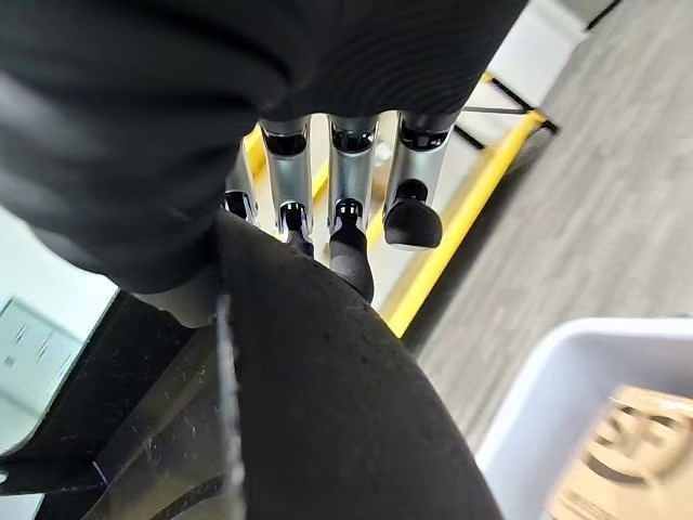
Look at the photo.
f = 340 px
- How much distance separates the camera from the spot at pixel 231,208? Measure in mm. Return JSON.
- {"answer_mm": 149}
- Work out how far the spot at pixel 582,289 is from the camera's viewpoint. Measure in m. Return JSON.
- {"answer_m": 0.840}
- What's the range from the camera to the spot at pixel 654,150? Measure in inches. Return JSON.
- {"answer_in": 34.8}
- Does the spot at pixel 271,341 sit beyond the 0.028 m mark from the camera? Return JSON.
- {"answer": true}
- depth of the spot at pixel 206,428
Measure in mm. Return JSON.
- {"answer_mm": 136}
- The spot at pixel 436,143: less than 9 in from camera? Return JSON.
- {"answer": true}
